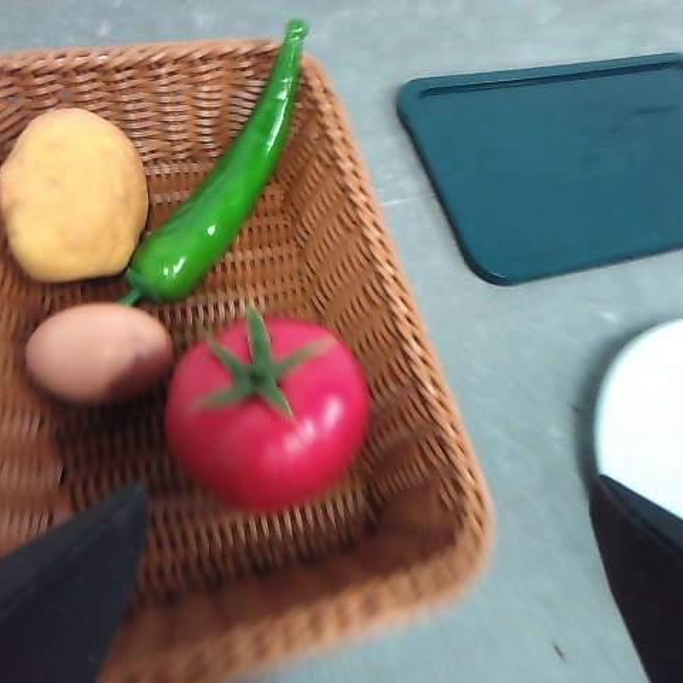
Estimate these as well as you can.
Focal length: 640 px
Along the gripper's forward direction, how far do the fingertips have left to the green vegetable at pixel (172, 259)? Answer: 19.7cm
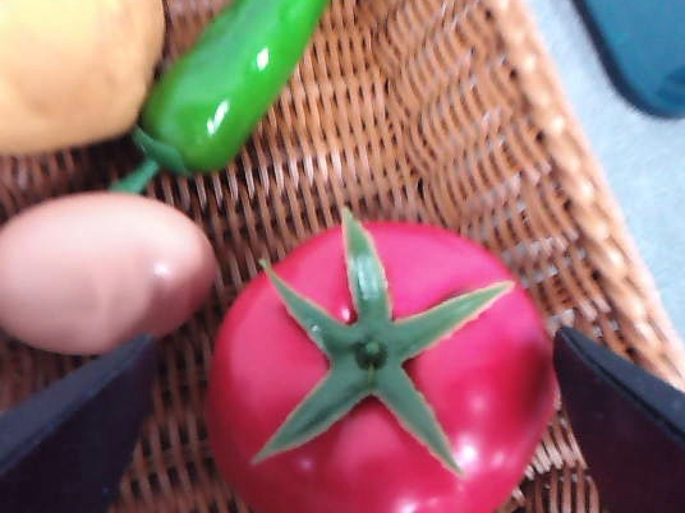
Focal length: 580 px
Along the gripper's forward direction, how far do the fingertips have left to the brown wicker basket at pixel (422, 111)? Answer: 10.0cm
